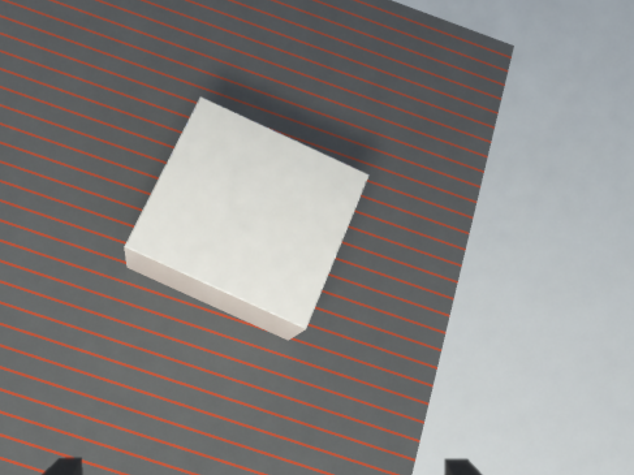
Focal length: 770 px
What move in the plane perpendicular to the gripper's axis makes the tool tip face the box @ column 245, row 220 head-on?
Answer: Correction is 0.014m left and 0.004m up.
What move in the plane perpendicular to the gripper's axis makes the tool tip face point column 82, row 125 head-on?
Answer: Correction is 0.108m left and 0.049m up.
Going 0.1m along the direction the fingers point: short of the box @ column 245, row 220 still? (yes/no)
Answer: Yes
